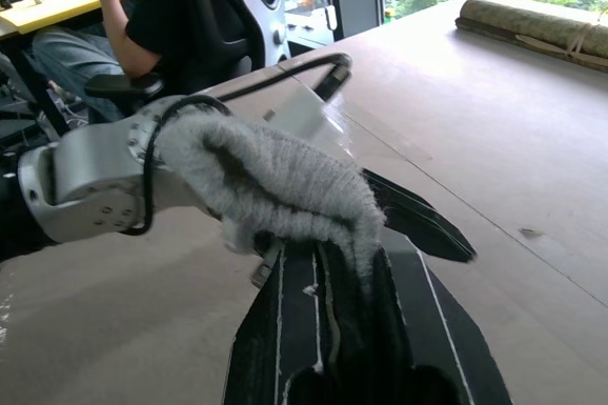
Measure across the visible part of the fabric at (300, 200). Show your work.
Real size ≈ 4.5 cm
Endpoints: (167, 164), (382, 223)
Apparent size = √((382 − 167)² + (223 − 164)²) = 223 px
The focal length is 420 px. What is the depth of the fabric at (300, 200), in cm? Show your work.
Distance from the camera = focal length × real size / apparent size = 420 × 4.5 / 223 = 8.5 cm
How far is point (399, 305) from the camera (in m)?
0.063
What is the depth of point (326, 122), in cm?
16.1
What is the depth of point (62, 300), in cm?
30.7
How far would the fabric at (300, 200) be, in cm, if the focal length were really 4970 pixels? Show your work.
Distance from the camera = focal length × real size / apparent size = 4970 × 4.5 / 223 = 100.3 cm
